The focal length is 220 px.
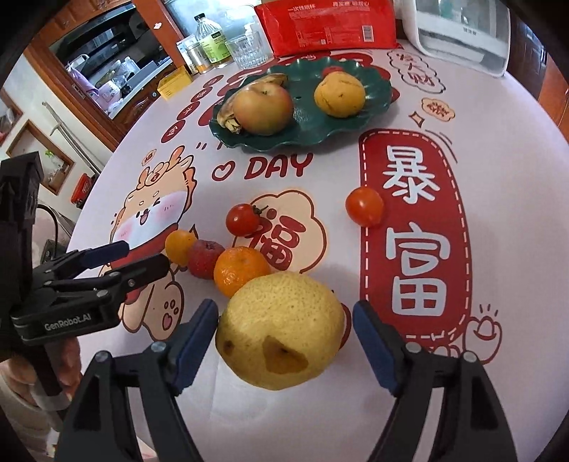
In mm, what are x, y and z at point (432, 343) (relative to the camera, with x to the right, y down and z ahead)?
(101, 68, 112)

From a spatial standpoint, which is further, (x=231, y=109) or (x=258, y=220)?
(x=231, y=109)

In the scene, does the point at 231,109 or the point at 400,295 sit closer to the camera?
the point at 400,295

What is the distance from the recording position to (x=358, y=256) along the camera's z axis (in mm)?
152

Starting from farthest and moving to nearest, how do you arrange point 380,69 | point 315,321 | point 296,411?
point 380,69 > point 296,411 > point 315,321

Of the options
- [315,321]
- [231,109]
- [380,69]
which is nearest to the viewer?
[315,321]

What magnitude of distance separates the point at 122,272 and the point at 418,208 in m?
0.223

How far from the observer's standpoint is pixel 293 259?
6.54 inches

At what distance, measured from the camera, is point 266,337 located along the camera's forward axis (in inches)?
3.64

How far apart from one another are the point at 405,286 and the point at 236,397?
15.0 cm

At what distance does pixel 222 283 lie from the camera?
14.2 cm

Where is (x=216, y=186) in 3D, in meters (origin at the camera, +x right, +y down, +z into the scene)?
(-0.075, -0.063, 0.222)

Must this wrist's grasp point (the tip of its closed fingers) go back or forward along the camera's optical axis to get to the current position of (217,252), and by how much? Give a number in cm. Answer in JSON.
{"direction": "forward", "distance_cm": 3.1}

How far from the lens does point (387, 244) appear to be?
0.490ft

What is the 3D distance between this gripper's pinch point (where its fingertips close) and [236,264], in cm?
4.2

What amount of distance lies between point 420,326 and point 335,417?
8.6cm

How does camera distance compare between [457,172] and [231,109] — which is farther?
[231,109]

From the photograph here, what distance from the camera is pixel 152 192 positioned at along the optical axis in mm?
264

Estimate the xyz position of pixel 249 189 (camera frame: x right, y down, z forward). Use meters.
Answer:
(-0.036, -0.054, 0.206)

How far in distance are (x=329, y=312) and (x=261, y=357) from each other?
39 mm

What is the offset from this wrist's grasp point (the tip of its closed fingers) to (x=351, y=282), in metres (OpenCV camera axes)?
(0.045, -0.010, 0.017)

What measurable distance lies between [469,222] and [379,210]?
89 mm

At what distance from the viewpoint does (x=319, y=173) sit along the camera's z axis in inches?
7.52

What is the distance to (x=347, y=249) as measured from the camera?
157 millimetres

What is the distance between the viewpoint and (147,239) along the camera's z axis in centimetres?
22.6

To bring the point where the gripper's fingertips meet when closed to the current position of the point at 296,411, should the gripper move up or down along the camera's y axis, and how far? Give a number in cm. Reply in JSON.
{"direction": "down", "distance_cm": 8.1}
